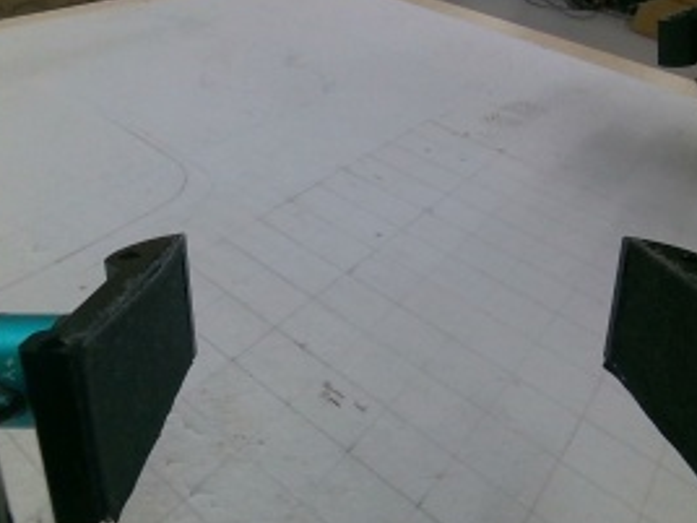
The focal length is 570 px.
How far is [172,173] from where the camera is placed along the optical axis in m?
0.259

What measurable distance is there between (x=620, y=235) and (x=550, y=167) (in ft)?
0.193

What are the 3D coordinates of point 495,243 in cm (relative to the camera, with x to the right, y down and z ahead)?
(6.4, -0.8, 24.6)

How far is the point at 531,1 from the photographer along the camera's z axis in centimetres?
312.8

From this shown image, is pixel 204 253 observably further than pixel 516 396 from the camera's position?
Yes

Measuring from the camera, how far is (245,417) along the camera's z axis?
0.168m

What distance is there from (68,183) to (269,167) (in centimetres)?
8.9

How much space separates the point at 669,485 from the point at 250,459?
0.400ft

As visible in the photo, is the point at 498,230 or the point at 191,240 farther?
the point at 498,230

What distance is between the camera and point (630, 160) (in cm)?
32.0

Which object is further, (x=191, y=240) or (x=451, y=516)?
(x=191, y=240)

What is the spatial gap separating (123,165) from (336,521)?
0.615ft

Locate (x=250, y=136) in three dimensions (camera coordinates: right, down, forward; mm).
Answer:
(-51, -65, 293)

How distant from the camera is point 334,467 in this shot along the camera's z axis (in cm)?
16.0

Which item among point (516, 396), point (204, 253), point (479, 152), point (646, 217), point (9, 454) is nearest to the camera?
point (9, 454)

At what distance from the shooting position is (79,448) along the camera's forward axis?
67 mm

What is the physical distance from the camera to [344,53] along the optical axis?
0.396 m

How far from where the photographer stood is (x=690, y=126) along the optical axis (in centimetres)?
36.9

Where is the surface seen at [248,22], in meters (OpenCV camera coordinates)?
(-0.076, -0.183, 0.424)

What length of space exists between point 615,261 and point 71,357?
234mm

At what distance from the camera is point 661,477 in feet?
0.552

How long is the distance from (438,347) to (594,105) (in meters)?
0.260

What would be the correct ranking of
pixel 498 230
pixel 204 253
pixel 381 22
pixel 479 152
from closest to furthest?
pixel 204 253 → pixel 498 230 → pixel 479 152 → pixel 381 22
